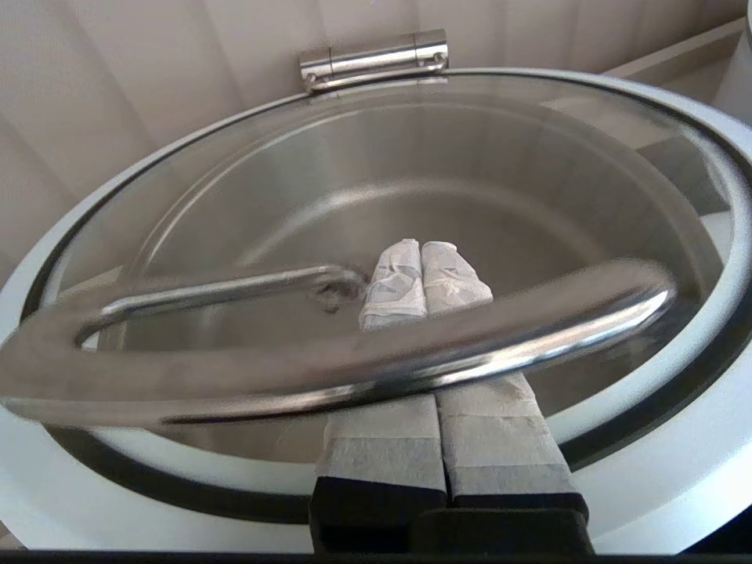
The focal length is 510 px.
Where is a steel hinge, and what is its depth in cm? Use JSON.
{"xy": [406, 56], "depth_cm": 38.2}
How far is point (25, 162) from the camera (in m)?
0.37
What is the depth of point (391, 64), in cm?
38.5
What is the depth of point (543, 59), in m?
0.48
